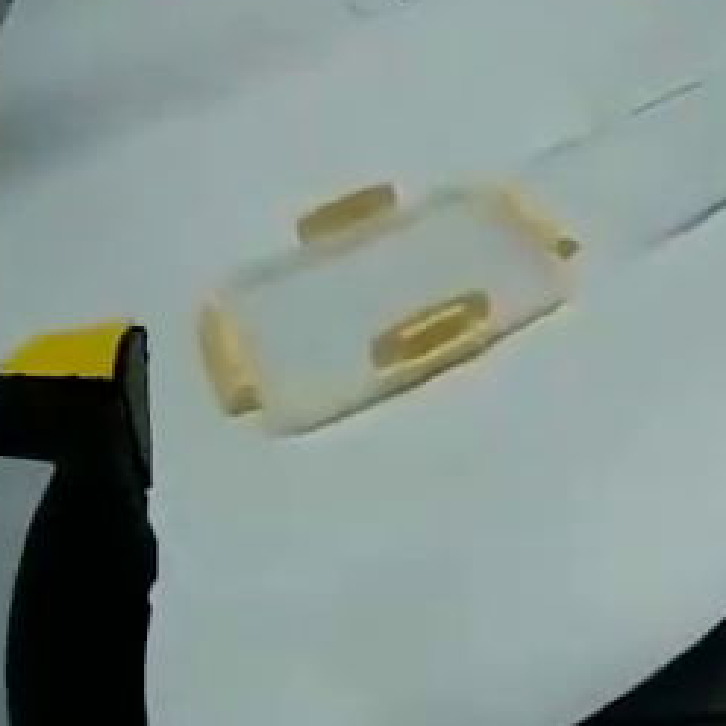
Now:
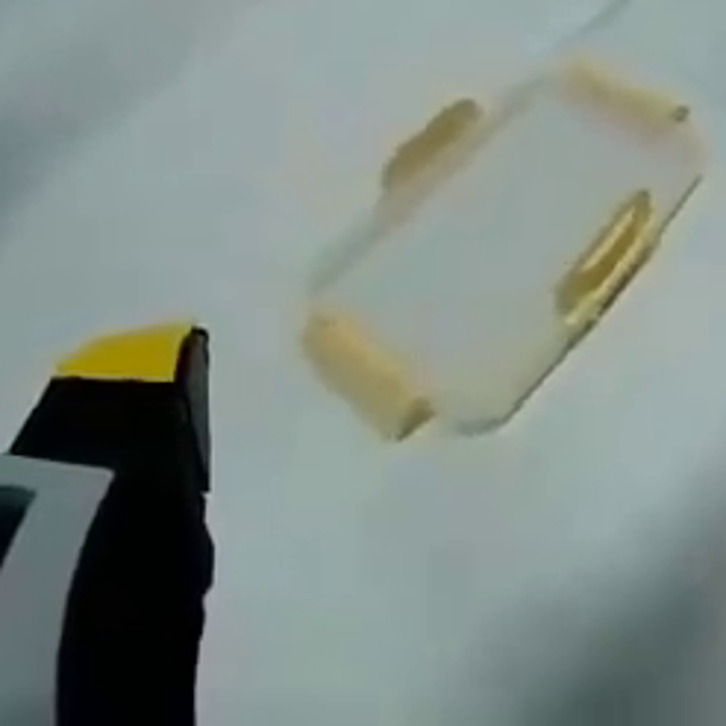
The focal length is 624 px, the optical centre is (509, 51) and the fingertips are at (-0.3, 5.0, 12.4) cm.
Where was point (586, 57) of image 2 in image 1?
[513, 182]
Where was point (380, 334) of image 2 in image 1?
[244, 335]
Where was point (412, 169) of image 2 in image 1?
[325, 229]
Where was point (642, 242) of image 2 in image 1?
[476, 336]
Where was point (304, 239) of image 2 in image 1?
[230, 254]
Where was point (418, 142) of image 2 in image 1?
[333, 208]
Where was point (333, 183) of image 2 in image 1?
[276, 221]
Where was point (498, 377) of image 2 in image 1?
[318, 396]
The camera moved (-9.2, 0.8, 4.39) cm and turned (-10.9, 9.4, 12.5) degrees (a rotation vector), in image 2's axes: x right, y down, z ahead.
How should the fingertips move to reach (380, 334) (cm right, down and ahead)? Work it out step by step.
In image 1: (244, 335)
Lens distortion: too large to triangulate
Estimated depth ≈ 23.3 cm
Right of the camera ≈ -5.3 cm
Down from the camera ≈ 11.6 cm
Offset = (right, down, depth) - fingertips = (-5.3, 11.6, 23.3) - (-0.3, 5.0, 12.4) = (-5.0, 6.6, 10.9) cm
Would closing now pinch that exact spot? no
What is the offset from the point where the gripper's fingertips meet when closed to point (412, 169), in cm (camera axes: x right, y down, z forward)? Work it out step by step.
In image 1: (325, 229)
Lens distortion: noticeable, but triangulation still works here
With the camera's turn undone = (325, 229) rotated by (10.9, -9.4, -12.5) degrees = (250, 160)
Disparity in x = 250 - 412 = -162 px
Pixels from centre = 250 - 509 = -259 px
Depth = (focal length * move right - pixels from centre * move ahead) / disparity = (624 * (-9.2) - (-259) * 4.39) / (-162) = (-5740.8 - (-1137.01)) / (-162) = -4603.79 / (-162) = 28.4 cm
Right of the camera ≈ -4.5 cm
Down from the camera ≈ 5.5 cm
Offset = (right, down, depth) - fingertips = (-4.5, 5.5, 28.4) - (-0.3, 5.0, 12.4) = (-4.2, 0.5, 16.0) cm
Would closing now pinch that exact spot? no
